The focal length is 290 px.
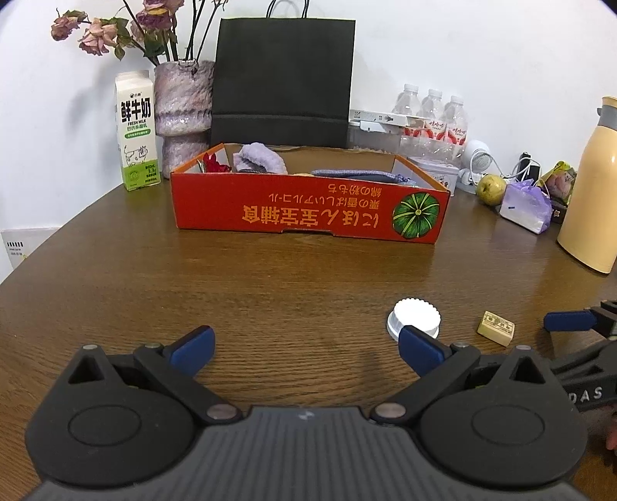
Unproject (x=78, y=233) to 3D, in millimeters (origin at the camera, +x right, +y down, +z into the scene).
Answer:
(-320, -32, 307)

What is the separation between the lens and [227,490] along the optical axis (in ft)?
0.116

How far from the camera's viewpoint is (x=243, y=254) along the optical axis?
285 millimetres

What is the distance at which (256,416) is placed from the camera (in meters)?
0.057

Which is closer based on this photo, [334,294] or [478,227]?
[334,294]

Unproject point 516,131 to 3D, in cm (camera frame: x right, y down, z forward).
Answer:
(57.9, -34.4, 58.1)

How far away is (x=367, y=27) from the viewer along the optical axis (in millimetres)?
470

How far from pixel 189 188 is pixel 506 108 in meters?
0.778

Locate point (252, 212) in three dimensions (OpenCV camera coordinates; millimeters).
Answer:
(-60, -49, 313)

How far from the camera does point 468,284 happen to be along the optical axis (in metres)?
0.262

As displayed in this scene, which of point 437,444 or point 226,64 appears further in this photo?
point 226,64

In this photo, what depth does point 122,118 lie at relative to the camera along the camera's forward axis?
0.391 metres

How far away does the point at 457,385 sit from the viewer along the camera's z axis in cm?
7.2

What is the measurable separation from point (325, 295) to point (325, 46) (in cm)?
43.5

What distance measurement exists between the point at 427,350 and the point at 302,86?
0.484 meters

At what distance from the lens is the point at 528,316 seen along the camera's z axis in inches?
8.52

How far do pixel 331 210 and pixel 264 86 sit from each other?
0.304 metres

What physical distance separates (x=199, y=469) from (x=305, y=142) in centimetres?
51.8

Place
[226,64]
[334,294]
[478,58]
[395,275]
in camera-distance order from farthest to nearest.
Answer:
[478,58]
[226,64]
[395,275]
[334,294]

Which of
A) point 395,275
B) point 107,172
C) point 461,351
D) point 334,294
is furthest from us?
point 107,172

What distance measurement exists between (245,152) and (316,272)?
276 mm

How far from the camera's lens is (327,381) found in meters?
0.163

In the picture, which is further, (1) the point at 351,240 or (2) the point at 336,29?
(2) the point at 336,29
